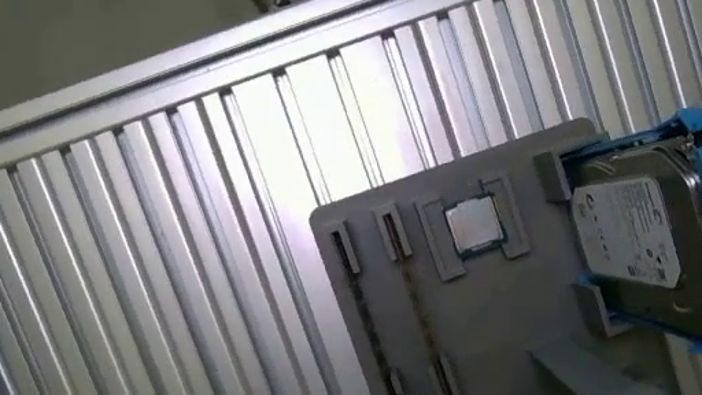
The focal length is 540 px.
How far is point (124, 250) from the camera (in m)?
0.378
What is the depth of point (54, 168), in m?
0.372
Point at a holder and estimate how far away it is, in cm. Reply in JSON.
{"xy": [490, 331], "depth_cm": 37.9}
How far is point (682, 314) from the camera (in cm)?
27.0
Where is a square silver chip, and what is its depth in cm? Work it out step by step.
Position in the image: (472, 224)
Edges: (467, 201), (482, 248)
Size in pixels = √((482 - 467)² + (248 - 201)²) = 49 px
Physical size ≈ 3.3 cm
Distance from the camera = focal length × physical size / size in pixels = 540 × 3.3 / 49 = 36.4 cm
